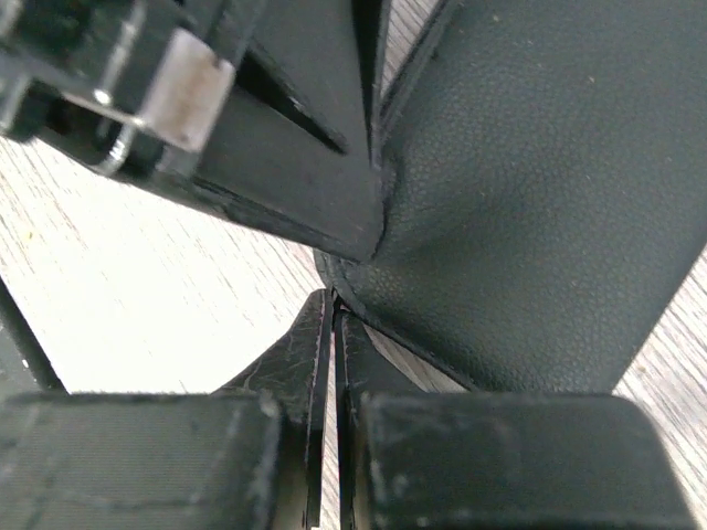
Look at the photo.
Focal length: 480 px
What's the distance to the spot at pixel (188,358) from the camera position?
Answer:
6.5 inches.
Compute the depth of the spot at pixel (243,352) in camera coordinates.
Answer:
6.4 inches.
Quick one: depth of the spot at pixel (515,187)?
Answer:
5.6 inches.
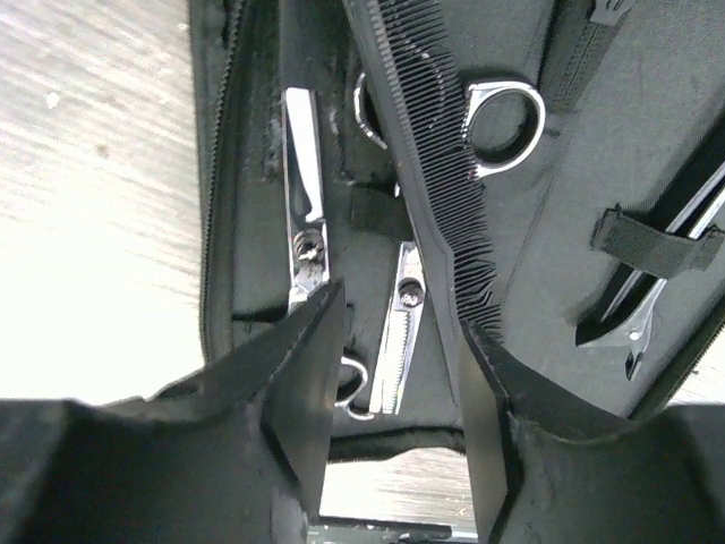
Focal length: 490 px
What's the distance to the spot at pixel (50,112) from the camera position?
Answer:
5.0 inches.
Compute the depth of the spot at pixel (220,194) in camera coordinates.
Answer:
5.5 inches.
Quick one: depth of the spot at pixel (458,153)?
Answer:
5.5 inches.
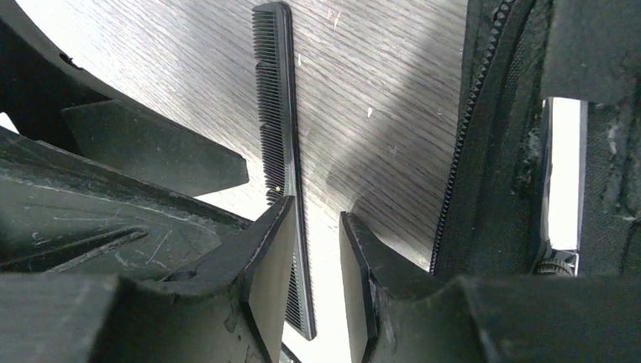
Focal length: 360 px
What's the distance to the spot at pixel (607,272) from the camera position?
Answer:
3.5 inches.
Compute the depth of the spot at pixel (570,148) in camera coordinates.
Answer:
3.2 inches.
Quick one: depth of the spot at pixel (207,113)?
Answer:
7.5 inches.
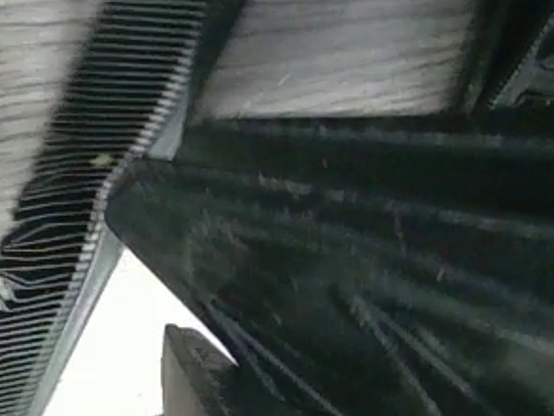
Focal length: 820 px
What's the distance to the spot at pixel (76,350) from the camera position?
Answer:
6.8 inches.
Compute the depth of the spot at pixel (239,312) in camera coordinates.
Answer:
4.6 inches.
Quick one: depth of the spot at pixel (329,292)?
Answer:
4.3 inches.
